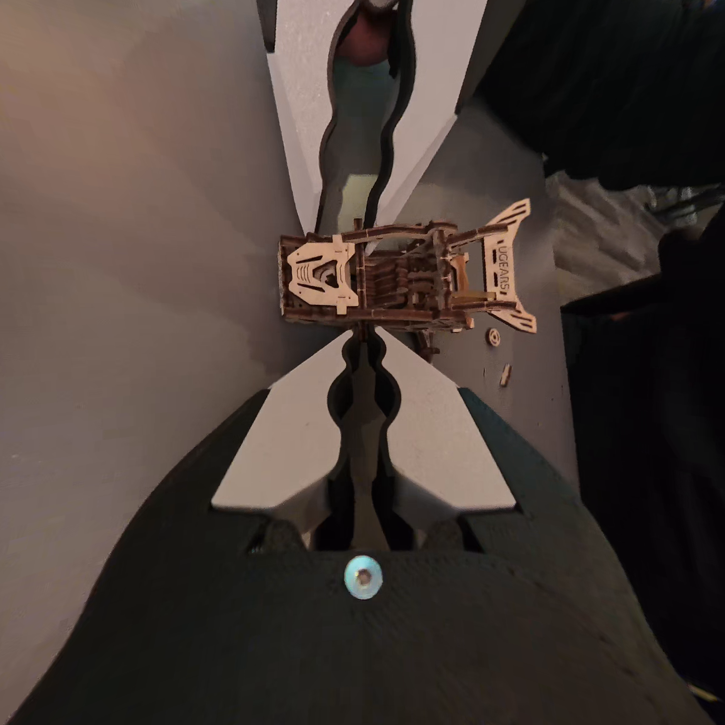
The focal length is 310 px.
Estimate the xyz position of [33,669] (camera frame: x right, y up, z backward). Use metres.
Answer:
(-0.097, -0.090, -0.092)

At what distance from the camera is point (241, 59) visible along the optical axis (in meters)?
0.152

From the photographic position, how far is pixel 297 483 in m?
0.068

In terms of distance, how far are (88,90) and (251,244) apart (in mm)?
75

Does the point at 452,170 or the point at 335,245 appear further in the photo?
the point at 452,170

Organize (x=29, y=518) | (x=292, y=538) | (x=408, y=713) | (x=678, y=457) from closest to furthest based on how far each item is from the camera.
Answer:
1. (x=408, y=713)
2. (x=292, y=538)
3. (x=29, y=518)
4. (x=678, y=457)

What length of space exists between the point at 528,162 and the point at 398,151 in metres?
0.261

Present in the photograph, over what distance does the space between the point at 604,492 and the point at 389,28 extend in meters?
0.337

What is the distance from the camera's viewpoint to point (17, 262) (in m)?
0.101

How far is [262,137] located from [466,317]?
0.436 feet

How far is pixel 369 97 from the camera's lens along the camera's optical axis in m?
0.197

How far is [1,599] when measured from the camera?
91 mm

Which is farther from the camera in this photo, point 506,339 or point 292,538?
point 506,339

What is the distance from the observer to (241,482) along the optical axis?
68 millimetres

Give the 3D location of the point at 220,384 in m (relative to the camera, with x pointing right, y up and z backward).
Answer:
(-0.059, -0.009, -0.130)

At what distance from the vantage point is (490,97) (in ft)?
0.891

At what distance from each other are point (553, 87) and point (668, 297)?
0.199m

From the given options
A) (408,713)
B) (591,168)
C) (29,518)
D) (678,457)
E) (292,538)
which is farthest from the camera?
(591,168)

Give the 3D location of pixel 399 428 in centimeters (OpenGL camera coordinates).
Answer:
(1.0, -1.7, -8.1)

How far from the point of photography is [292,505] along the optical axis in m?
0.065

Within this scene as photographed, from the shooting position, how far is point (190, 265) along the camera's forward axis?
129mm

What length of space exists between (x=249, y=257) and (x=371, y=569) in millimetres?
134

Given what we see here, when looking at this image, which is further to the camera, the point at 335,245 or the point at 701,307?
the point at 701,307
